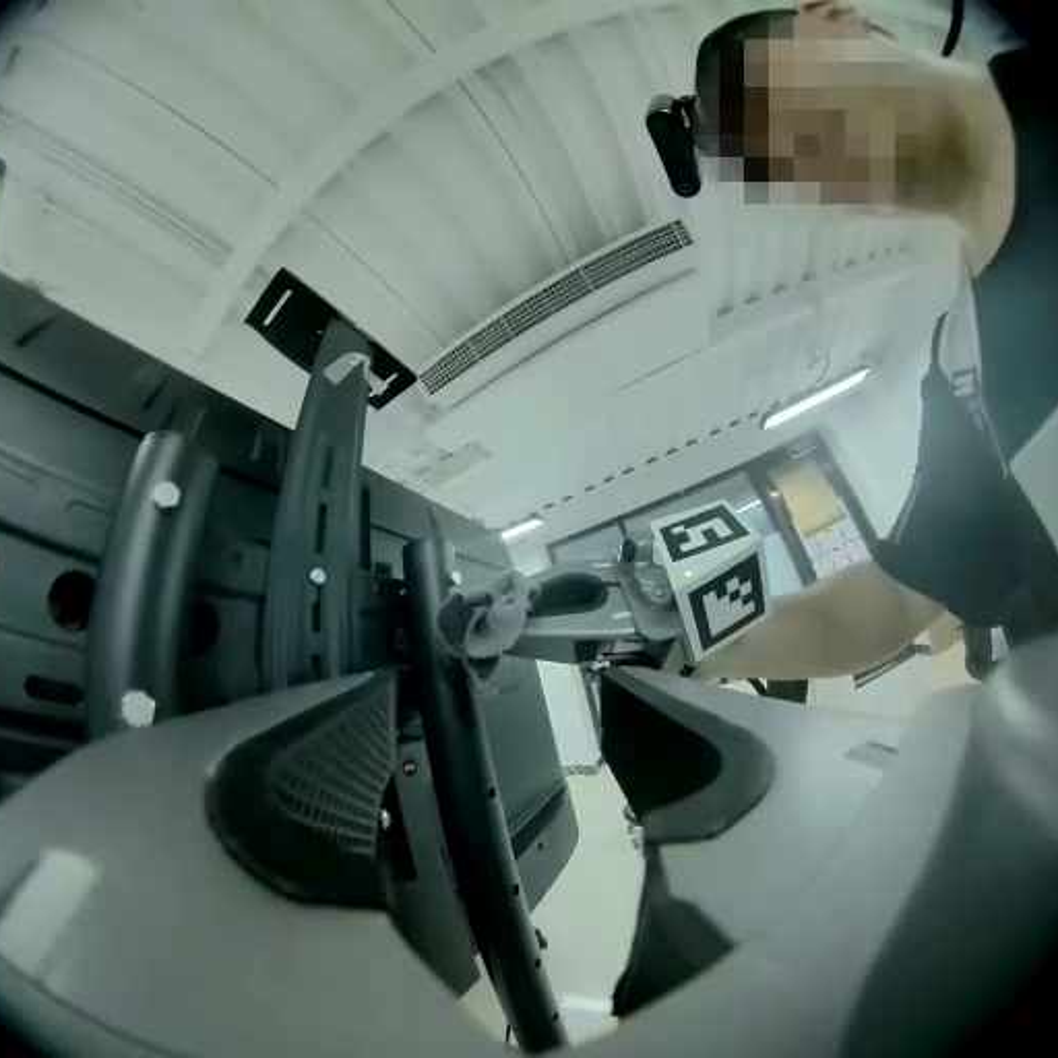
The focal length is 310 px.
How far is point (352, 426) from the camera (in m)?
0.302
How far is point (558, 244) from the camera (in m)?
1.137
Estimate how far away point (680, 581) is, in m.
0.164
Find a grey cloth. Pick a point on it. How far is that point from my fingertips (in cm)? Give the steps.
Where the fingertips would meet: pixel (522, 666), depth ≈ 11.0 cm
Grey cloth: pixel (482, 627), depth ≈ 19.7 cm
Forward = object depth - fingertip depth = 19.7 - 11.0 = 8.7 cm
Right of the fingertips ≈ -2.0 cm
Down from the fingertips ≈ 1.5 cm
Total distance = √(forward² + right² + down²) = √(8.7² + (-2.0)² + 1.5²) = 9.1 cm
